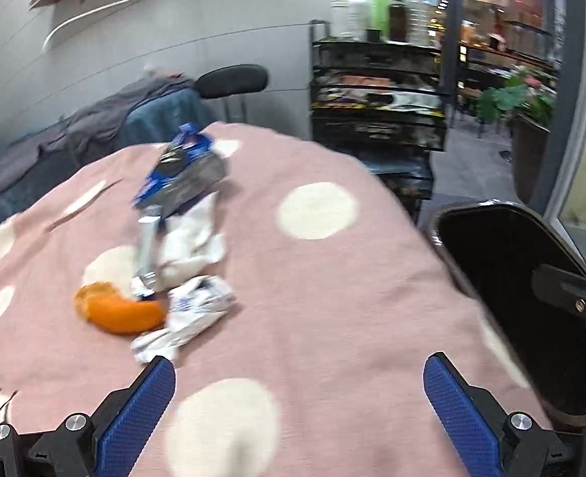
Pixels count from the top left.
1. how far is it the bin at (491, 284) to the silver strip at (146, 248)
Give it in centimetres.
46.8
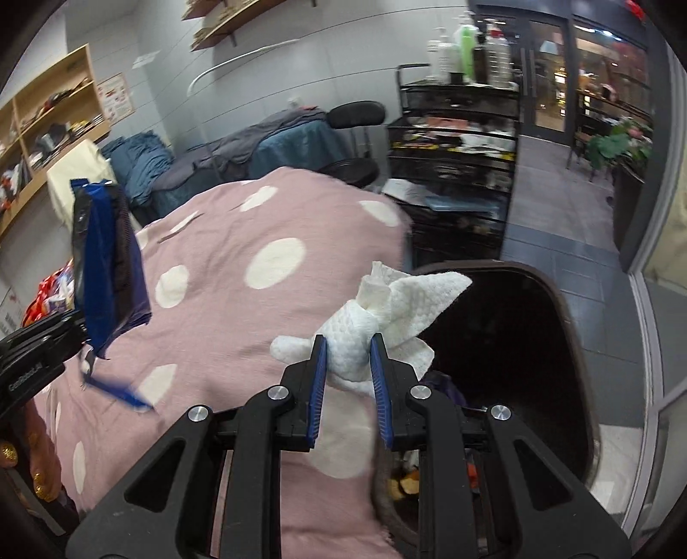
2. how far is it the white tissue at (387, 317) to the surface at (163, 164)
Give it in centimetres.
219.8
